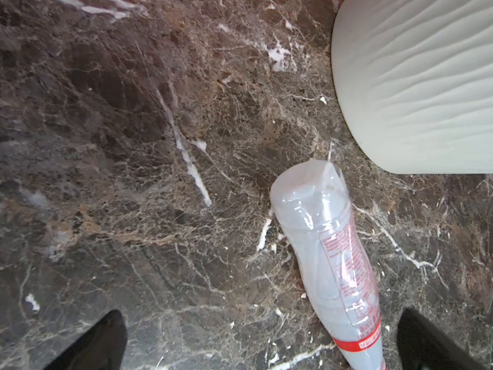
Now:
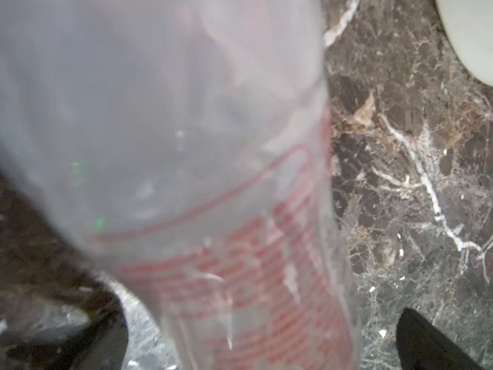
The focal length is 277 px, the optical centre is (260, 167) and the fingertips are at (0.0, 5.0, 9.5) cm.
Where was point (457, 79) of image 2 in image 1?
[382, 176]
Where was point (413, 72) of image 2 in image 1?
[360, 180]
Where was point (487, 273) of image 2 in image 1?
[444, 281]
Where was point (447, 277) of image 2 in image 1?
[417, 287]
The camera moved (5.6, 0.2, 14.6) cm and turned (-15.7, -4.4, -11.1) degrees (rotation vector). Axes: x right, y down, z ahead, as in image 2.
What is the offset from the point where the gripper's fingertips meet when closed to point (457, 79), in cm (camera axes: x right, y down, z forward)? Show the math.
Match in image 1: (382, 176)
Lens distortion: small, but non-square pixels can throw off triangulation
Depth ~ 16.3 cm
Right of the camera ~ 11.6 cm
Down from the camera ~ -4.8 cm
Offset = (right, down, depth) - fingertips = (11.6, -4.8, 16.3) - (0.0, 5.0, 9.5) = (11.6, -9.8, 6.8) cm
Is that point where the fingertips would close? no
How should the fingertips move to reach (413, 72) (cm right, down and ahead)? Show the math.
Match in image 1: (360, 180)
Lens distortion: small, but non-square pixels can throw off triangulation
Depth ~ 14.3 cm
Right of the camera ~ 7.9 cm
Down from the camera ~ -4.6 cm
Offset = (right, down, depth) - fingertips = (7.9, -4.6, 14.3) - (0.0, 5.0, 9.5) = (7.9, -9.6, 4.8) cm
Is that point where the fingertips would close? no
